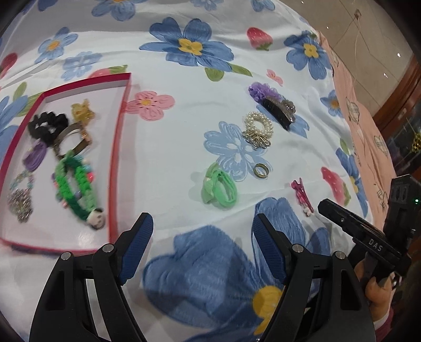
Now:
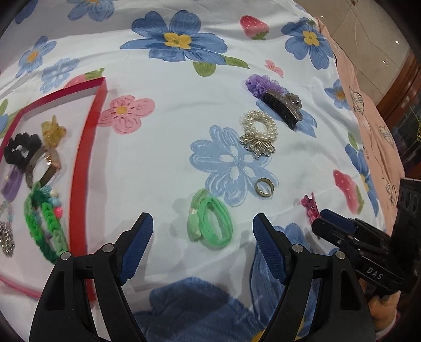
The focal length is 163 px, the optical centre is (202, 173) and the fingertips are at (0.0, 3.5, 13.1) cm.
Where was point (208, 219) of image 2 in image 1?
[219, 185]
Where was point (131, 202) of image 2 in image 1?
[157, 172]
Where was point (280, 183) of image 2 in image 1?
[274, 169]
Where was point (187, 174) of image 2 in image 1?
[201, 154]
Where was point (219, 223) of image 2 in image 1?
[227, 191]
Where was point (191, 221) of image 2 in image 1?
[206, 185]
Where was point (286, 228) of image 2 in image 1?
[278, 200]
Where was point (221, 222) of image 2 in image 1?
[228, 190]
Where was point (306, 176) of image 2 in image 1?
[297, 166]
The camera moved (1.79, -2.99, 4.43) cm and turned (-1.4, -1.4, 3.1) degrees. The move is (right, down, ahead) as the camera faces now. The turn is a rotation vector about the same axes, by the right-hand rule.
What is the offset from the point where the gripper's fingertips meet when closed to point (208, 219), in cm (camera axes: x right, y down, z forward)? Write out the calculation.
Same point in image 1: (219, 185)
Lens distortion: small
Without the rotation = (219, 185) rotated by (1.4, 1.4, -3.1) degrees = (224, 180)
Parallax in y = 180 - 219 = -39 px
Pixels from centre = 180 - 173 = 7 px
Depth = (focal length * move down - pixels from centre * move ahead) / parallax = (163 * (-2.99) - 7 * 4.43) / (-39) = (-487.37 - 31.01) / (-39) = -518.38 / (-39) = 13.3 cm
Right of the camera = (x - centre x) * depth / focal length = (208 - 202) * 13.3 / 163 = 0.5 cm
Down from the camera = (y - centre y) * depth / focal length = (219 - 173) * 13.3 / 163 = 3.8 cm
Offset = (right, down, depth) - fingertips = (0.5, 3.8, 13.3) - (0.0, 3.5, 13.1) = (0.5, 0.3, 0.2) cm
Between the fingers? yes
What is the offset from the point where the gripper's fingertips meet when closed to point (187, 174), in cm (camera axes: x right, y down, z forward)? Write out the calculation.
Same point in image 1: (201, 154)
Lens distortion: small
Without the rotation = (201, 154) rotated by (1.4, 1.4, -3.1) degrees = (204, 150)
Parallax in y = 150 - 174 = -24 px
Pixels from centre = 150 - 173 = -23 px
Depth = (focal length * move down - pixels from centre * move ahead) / parallax = (163 * (-2.99) - (-23) * 4.43) / (-24) = (-487.37 - (-101.89)) / (-24) = -385.48 / (-24) = 16.1 cm
Right of the camera = (x - centre x) * depth / focal length = (187 - 202) * 16.1 / 163 = -1.5 cm
Down from the camera = (y - centre y) * depth / focal length = (174 - 173) * 16.1 / 163 = 0.1 cm
Offset = (right, down, depth) - fingertips = (-1.5, 0.1, 16.1) - (0.0, 3.5, 13.1) = (-1.5, -3.4, 3.0) cm
Between the fingers? no
